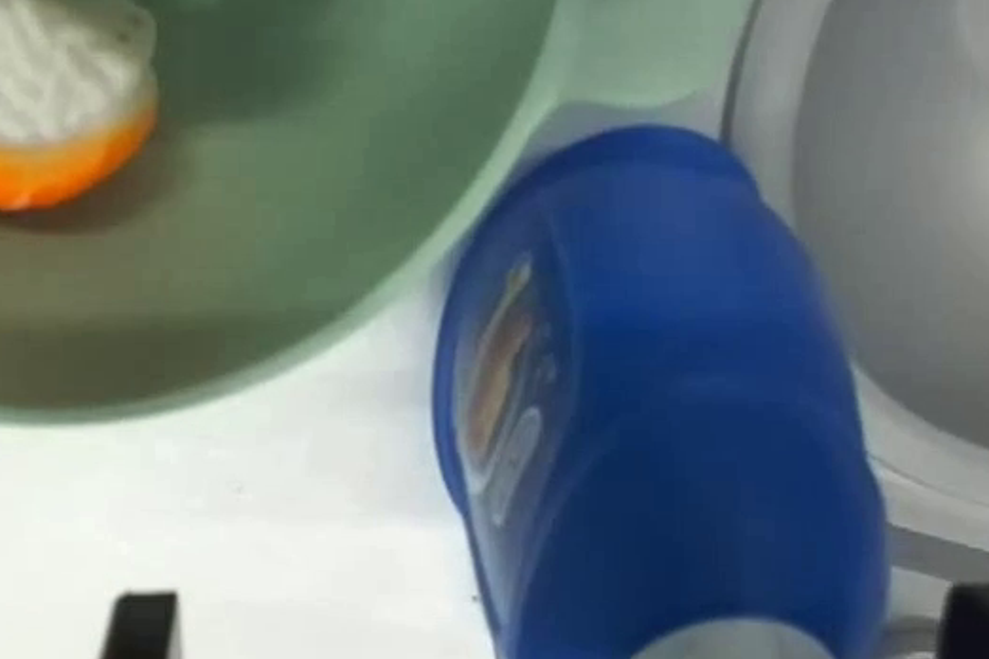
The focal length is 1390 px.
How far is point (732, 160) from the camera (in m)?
0.222
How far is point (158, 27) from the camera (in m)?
0.188
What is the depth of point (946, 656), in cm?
16.0
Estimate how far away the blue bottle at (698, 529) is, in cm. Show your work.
Actual size ≈ 5.1 cm
Opposite edges: (482, 592), (873, 478)
Apparent size = √((873 − 482)² + (592 − 478)²) = 407 px
Distance = focal length × actual size ÷ apparent size = 1390 × 5.1 ÷ 407 = 17.4 cm
